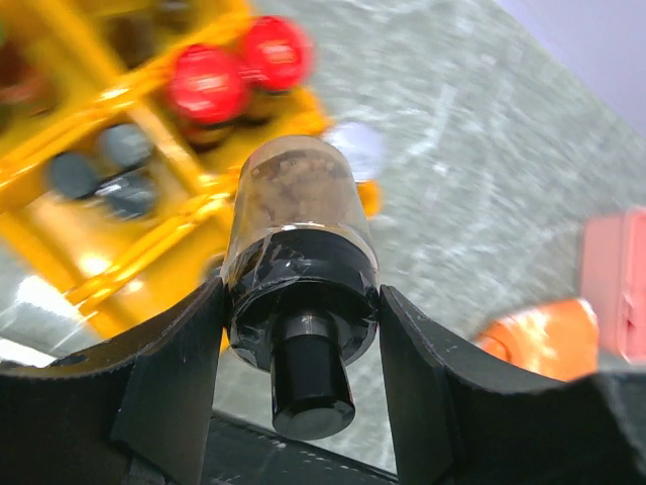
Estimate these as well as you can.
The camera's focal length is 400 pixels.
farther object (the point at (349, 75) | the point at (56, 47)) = the point at (349, 75)
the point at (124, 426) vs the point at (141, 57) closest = the point at (124, 426)
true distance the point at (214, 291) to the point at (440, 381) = 81 millimeters
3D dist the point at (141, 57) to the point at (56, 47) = 89 millimeters
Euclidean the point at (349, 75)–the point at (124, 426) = 528 millimeters
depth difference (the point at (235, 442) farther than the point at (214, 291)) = 341 millimeters
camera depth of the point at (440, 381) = 71 millimeters
